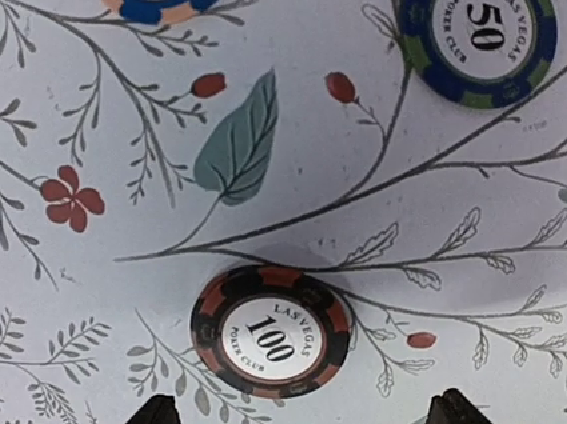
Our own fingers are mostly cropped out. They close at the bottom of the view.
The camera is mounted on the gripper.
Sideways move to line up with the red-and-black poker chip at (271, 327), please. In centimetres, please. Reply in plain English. Something like 0.8 cm to the left.
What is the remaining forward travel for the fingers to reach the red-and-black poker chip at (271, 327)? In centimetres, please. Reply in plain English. The red-and-black poker chip at (271, 327) is 2.3 cm ahead.
